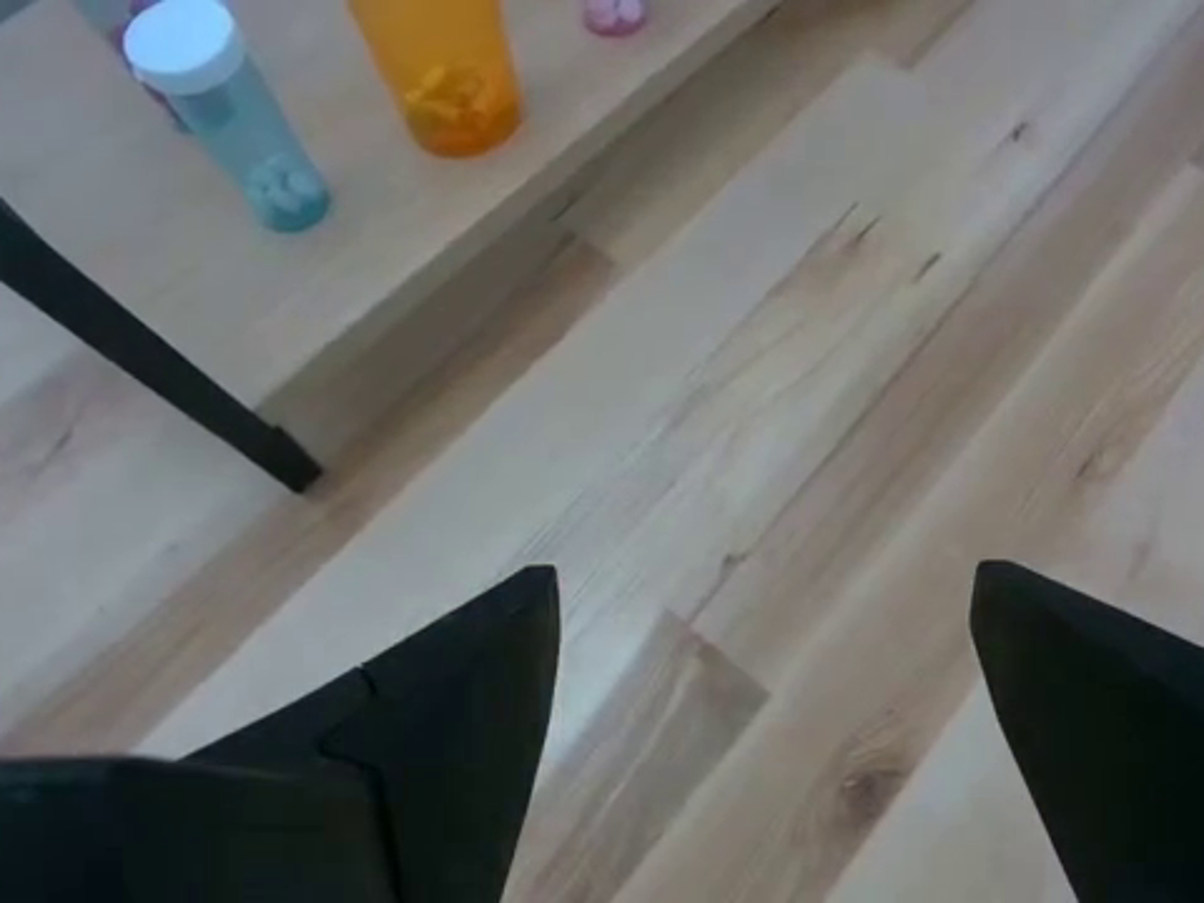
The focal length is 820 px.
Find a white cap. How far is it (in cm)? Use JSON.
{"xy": [179, 41], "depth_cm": 19.8}
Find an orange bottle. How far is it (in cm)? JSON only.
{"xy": [425, 51], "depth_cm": 22.7}
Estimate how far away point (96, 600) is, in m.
0.252
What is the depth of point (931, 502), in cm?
26.1
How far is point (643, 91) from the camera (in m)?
0.276
